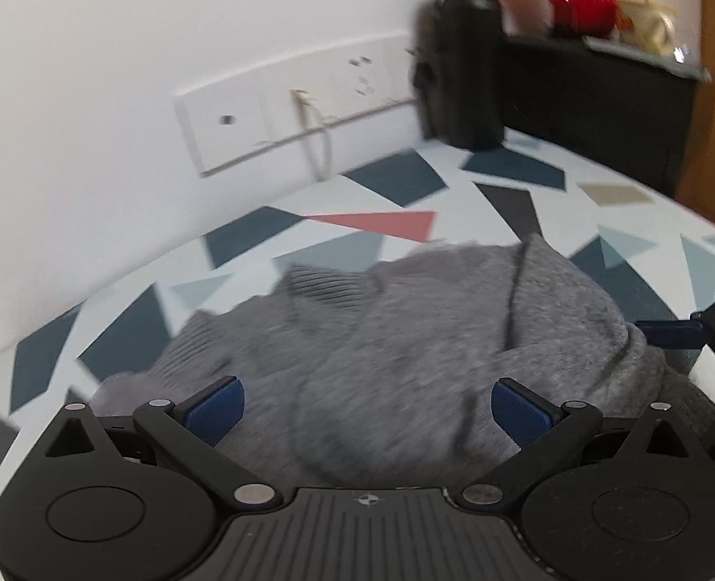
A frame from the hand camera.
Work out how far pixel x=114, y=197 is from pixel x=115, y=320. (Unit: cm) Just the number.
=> 12.9
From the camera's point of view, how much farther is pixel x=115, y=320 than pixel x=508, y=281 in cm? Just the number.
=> 6.7
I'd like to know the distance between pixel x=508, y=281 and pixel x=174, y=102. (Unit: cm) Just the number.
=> 35.3
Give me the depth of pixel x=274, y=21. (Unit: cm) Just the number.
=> 33.7
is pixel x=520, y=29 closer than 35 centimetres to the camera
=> no
